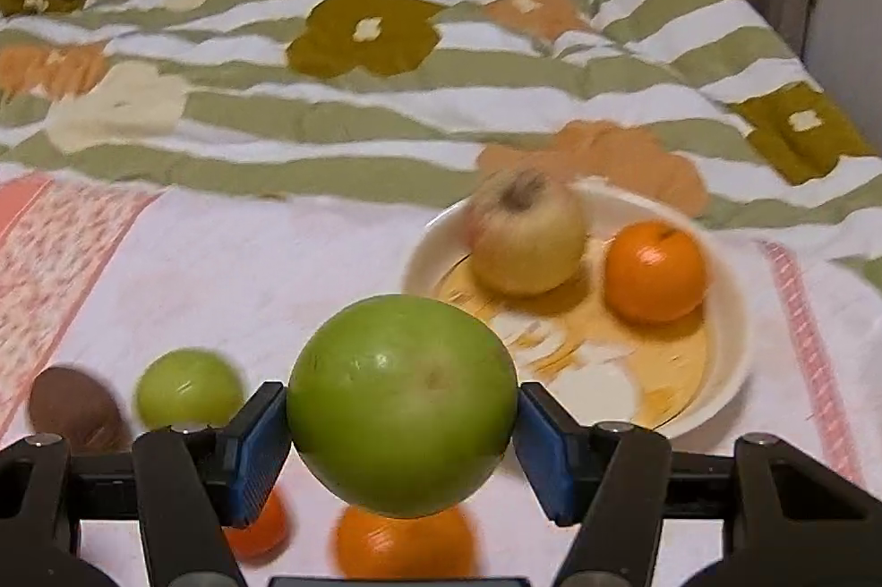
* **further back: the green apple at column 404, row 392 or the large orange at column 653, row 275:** the large orange
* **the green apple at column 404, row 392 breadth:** 4 cm
